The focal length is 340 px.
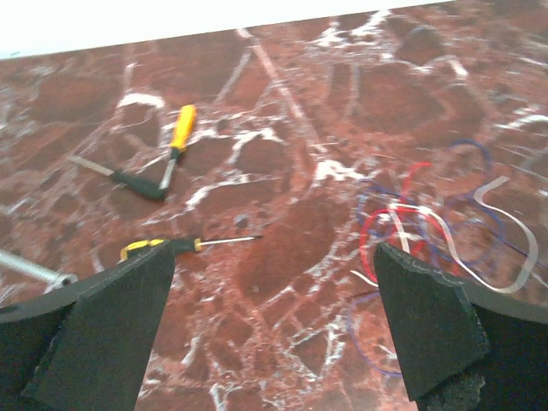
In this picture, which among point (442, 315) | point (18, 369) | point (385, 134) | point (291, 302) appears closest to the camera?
point (18, 369)

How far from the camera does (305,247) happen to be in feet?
1.31

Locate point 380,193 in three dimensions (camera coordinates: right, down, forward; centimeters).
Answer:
(13.6, -1.6, 43.2)

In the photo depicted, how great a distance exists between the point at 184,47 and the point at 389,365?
1.724 ft

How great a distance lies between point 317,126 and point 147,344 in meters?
0.40

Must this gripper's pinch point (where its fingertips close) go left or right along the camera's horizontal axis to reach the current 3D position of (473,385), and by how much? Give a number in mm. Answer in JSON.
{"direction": "right", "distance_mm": 52}

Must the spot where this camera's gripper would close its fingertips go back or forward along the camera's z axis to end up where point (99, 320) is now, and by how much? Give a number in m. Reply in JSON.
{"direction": "back", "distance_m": 0.061}

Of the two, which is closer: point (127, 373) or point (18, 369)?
point (18, 369)

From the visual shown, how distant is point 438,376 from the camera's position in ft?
0.30

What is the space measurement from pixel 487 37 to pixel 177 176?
55.4 centimetres

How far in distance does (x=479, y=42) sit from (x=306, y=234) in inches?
17.81

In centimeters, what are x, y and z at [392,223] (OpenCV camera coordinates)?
(14.6, 2.1, 41.6)

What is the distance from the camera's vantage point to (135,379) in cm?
11.1

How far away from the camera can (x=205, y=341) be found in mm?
356

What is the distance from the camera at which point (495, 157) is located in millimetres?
459

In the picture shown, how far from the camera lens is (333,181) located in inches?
17.25

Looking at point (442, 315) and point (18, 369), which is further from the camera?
point (442, 315)

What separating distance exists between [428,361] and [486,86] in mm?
549

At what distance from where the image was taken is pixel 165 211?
1.362 ft

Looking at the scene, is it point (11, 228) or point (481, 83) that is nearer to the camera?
point (11, 228)

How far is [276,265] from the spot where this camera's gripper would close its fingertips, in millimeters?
247

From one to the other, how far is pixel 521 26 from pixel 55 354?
2.499ft

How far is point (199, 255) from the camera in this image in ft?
1.29

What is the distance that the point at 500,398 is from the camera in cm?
7.0

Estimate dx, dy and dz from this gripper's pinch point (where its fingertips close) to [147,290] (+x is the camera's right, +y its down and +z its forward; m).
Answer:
(-0.040, 0.012, -0.030)

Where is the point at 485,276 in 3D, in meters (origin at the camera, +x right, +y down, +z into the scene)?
(0.248, 0.082, 0.391)

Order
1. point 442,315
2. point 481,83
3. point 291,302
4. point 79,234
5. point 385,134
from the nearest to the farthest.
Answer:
point 442,315
point 291,302
point 79,234
point 385,134
point 481,83
